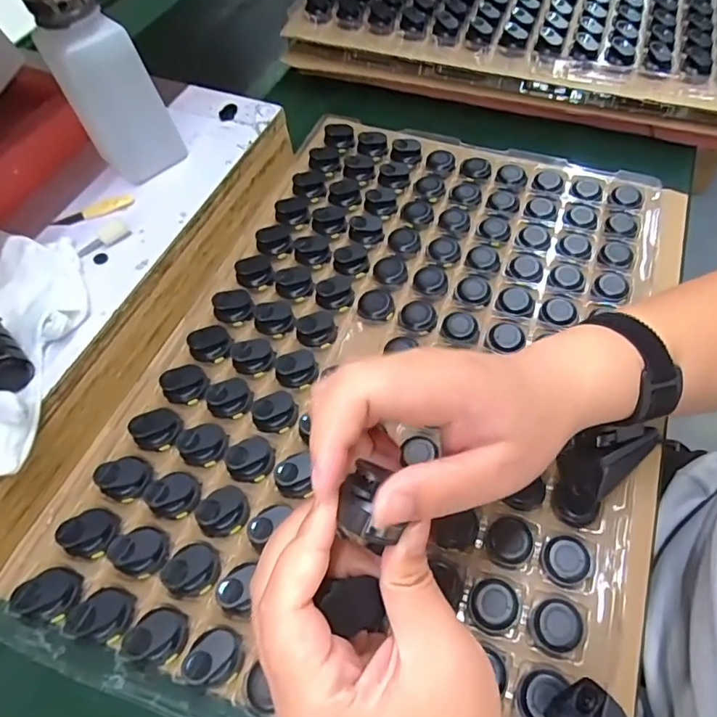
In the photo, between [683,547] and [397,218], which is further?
[397,218]

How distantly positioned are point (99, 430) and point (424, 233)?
0.297 m

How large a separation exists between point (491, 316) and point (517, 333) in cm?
2.6

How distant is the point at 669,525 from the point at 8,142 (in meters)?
0.613

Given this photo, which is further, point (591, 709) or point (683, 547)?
point (683, 547)

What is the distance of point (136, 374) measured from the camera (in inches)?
16.21

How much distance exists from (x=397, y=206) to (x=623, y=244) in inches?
8.18

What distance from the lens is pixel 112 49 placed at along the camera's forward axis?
38.1 cm

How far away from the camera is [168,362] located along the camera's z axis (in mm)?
416

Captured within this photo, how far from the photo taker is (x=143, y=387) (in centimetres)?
40.8

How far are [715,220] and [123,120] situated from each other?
5.068ft

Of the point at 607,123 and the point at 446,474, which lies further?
the point at 607,123

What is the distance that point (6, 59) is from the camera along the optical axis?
0.466 meters

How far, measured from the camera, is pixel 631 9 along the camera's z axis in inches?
20.44

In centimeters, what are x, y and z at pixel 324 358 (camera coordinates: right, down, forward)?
(-2.4, 0.0, 40.7)

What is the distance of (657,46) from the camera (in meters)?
0.471

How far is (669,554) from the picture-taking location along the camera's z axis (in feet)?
1.187

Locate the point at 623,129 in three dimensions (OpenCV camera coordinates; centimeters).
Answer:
(28.0, -24.3, 50.7)

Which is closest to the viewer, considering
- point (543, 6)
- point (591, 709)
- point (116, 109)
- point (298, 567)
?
point (298, 567)

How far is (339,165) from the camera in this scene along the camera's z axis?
1.676 ft

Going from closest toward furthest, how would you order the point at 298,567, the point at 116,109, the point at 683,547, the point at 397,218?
the point at 298,567
the point at 683,547
the point at 116,109
the point at 397,218

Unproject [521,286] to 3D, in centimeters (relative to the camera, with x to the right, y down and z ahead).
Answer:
(13.7, -6.0, 41.3)

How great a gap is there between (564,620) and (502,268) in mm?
268
